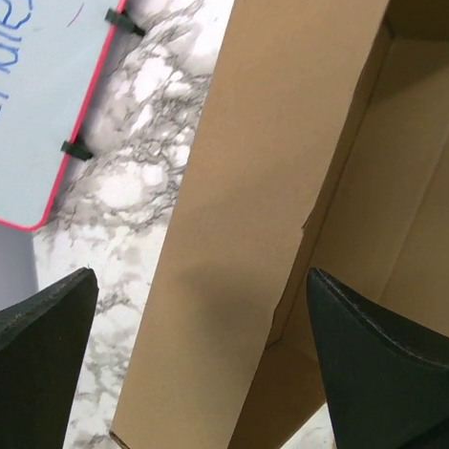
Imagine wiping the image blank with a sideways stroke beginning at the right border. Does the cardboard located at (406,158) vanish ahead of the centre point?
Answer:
Yes.
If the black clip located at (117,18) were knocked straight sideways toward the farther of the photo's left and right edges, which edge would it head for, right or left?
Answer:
Right.
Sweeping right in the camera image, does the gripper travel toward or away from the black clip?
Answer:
Away from.
